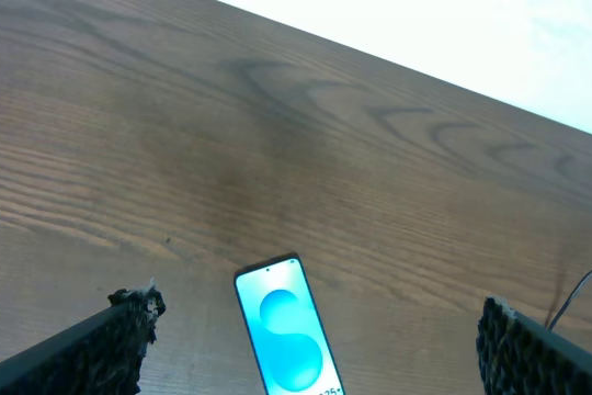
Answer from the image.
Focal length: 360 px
Tell the distance of the fingers tips to the phone near <296, 362>.
(a) 30.0 cm (b) 16.8 cm
(a)
